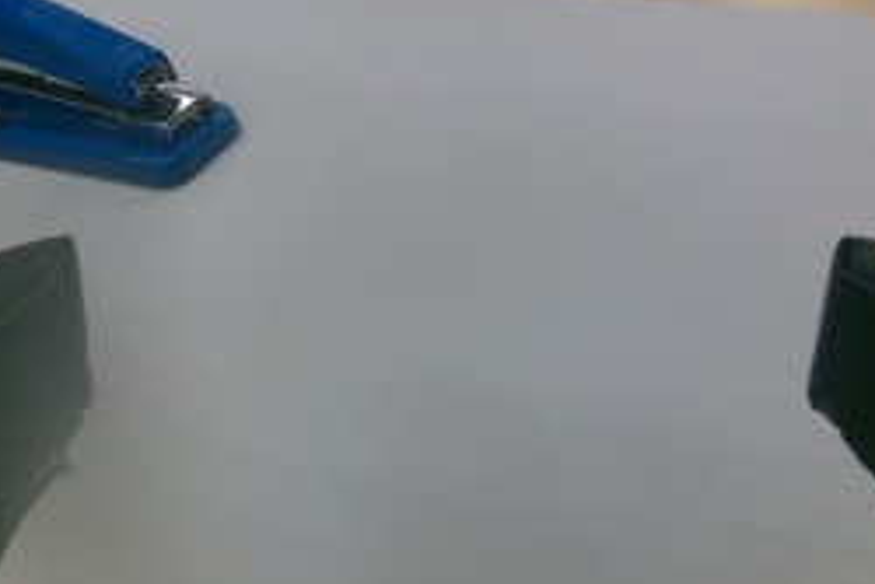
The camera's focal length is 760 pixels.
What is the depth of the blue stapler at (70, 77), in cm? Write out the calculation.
Physical span ≈ 5.8 cm
Endpoints: (53, 165), (83, 14)
Span in the image = √((83 - 53)² + (165 - 14)²) = 154 px
Distance = focal length · physical span / span in the image = 760 · 5.8 / 154 = 28.6 cm
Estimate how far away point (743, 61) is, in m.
0.32
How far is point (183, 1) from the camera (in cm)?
42.3
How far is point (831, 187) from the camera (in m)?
0.24
